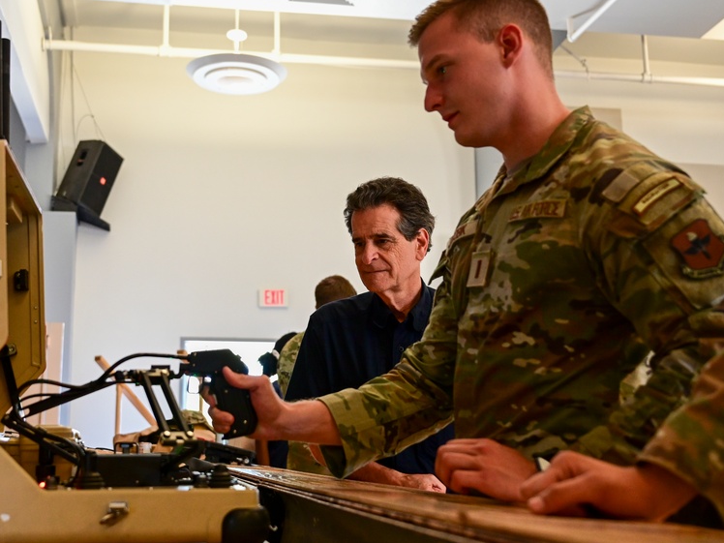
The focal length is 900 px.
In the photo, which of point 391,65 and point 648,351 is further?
point 391,65

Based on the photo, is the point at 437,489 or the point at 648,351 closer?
the point at 648,351

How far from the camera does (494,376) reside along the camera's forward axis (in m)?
1.28

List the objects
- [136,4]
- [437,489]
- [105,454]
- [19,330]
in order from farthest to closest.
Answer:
[136,4], [437,489], [19,330], [105,454]

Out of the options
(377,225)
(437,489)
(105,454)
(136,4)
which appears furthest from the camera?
(136,4)

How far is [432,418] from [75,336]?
5.91m

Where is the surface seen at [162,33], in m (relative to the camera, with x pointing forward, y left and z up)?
(7.47, 1.67, 1.99)

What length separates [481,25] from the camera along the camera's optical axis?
1383 mm

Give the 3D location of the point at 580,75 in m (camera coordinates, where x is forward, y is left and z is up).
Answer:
(7.21, -1.73, 1.55)

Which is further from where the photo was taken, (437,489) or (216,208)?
(216,208)

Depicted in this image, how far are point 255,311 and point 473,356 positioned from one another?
19.7 ft

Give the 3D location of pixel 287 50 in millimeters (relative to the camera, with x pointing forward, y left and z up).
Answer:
(7595, 626, 1864)

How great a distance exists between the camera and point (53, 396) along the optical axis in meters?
1.17

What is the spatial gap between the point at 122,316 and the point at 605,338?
626 centimetres

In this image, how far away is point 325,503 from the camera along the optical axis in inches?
39.3

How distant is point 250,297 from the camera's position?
23.8 feet

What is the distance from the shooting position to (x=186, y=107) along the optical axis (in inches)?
293

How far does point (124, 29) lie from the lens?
24.2ft

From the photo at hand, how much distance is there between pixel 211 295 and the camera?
7.21 m

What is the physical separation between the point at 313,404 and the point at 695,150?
23.6ft

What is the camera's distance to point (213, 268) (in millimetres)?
7258

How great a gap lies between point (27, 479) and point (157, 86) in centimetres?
686

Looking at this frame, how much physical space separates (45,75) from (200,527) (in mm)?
6329
